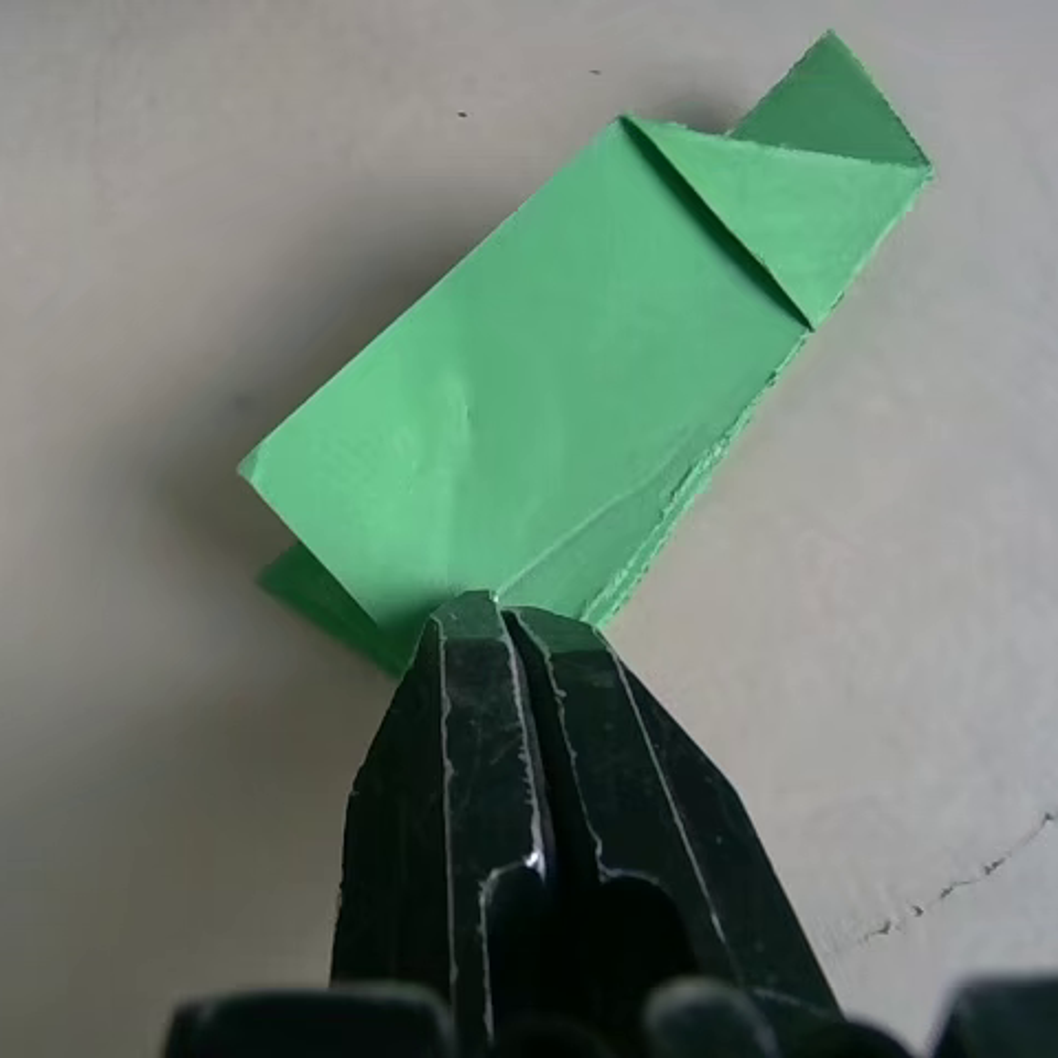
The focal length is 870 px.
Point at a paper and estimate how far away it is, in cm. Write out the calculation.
Location: (514, 446)
Opposite edges: (486, 240), (706, 482)
Apparent size = sqrt((706 - 486)^2 + (482 - 240)^2) = 327 px
Real size: about 4.5 cm
Distance from the camera = focal length * real size / apparent size = 870 * 4.5 / 327 = 12.0 cm
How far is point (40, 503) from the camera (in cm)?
11.8
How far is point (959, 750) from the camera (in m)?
0.114
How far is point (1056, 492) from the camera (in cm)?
13.3
